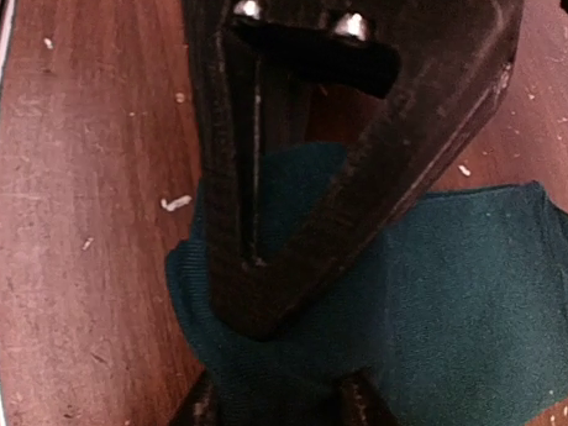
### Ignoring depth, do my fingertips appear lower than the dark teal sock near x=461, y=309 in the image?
yes

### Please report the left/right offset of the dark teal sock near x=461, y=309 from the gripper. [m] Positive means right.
0.058

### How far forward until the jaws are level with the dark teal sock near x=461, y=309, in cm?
2.8

